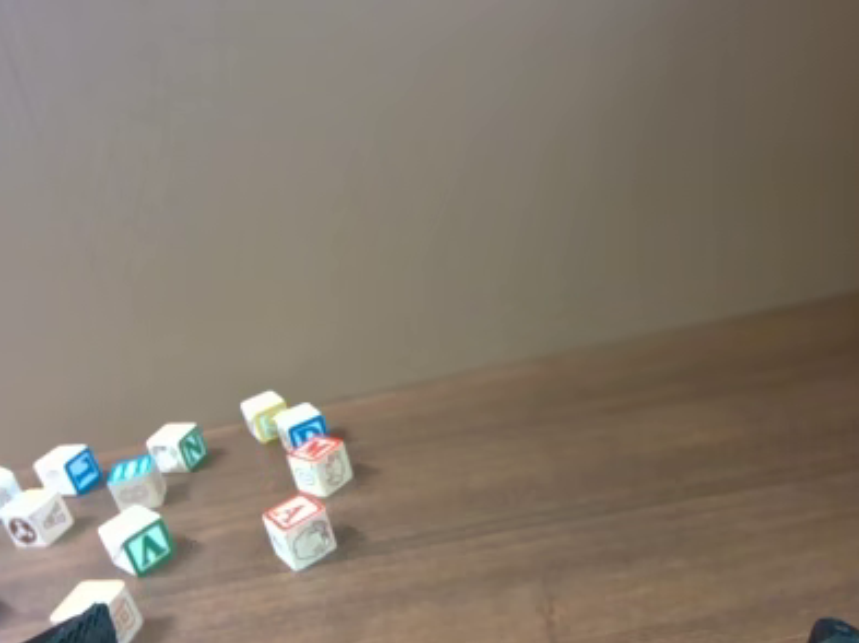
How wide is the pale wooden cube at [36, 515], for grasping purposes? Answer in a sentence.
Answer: I'd estimate 1.7in.
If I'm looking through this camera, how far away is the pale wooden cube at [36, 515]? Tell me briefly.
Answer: 19.7in from the camera.
